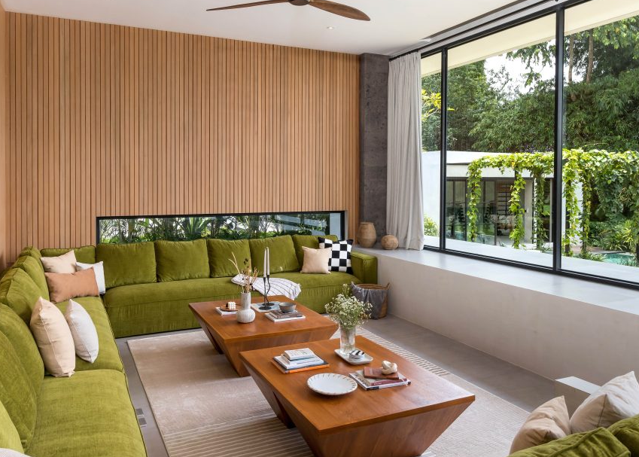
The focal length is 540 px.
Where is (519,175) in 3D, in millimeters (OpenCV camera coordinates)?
(1913, -503, 5154)

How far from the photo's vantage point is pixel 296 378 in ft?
9.57

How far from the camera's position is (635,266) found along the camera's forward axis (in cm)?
416

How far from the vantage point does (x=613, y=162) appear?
425 centimetres

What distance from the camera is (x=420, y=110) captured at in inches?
247

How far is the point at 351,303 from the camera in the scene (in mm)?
3142

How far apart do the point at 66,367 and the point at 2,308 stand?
476 mm

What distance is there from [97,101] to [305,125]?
2.35 m

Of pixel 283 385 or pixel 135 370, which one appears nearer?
pixel 283 385

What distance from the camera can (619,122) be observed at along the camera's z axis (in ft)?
13.7

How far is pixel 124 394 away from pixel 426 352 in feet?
8.60

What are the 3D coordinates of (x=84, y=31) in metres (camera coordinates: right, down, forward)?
(-2.35, -1.97, 5.44)

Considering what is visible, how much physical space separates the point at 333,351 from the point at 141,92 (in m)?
3.80

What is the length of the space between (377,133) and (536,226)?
255 cm

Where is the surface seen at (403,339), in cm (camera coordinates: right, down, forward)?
(78, 102, 498)

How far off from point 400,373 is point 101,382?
1592mm

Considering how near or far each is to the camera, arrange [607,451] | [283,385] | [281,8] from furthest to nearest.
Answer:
[281,8], [283,385], [607,451]

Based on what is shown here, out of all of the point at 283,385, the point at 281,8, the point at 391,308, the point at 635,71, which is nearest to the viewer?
the point at 283,385

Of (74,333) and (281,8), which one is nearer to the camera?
(74,333)

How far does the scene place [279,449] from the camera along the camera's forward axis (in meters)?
2.91

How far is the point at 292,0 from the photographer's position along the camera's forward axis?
3.54 meters

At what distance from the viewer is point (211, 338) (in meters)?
4.49

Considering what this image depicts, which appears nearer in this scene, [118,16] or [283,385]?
[283,385]
